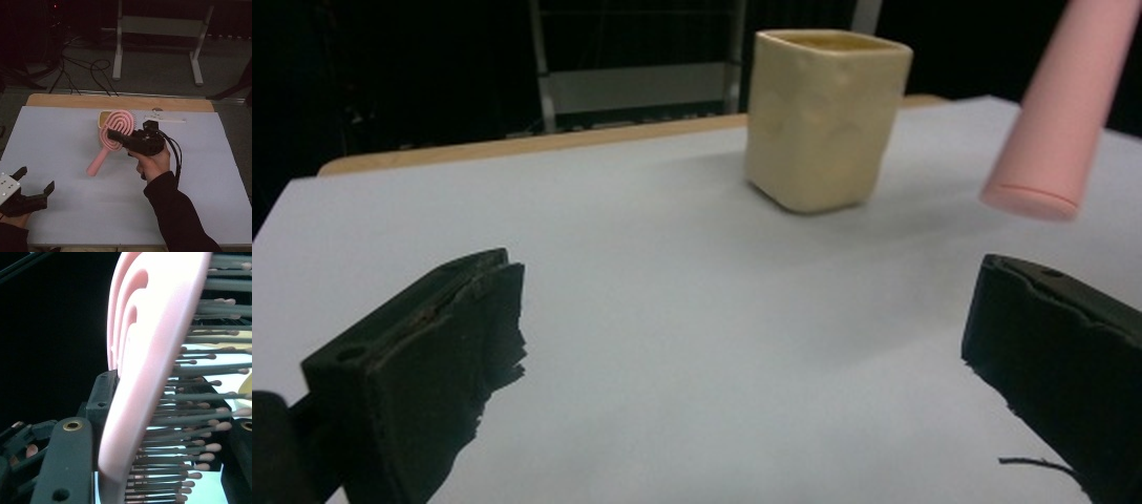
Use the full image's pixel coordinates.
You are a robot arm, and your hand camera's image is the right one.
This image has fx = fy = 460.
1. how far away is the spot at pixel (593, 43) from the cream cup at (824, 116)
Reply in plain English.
approx 156 centimeters
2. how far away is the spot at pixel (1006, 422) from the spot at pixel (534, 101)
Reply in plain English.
approx 171 centimeters
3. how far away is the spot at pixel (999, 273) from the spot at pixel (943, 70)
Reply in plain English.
approx 116 centimeters
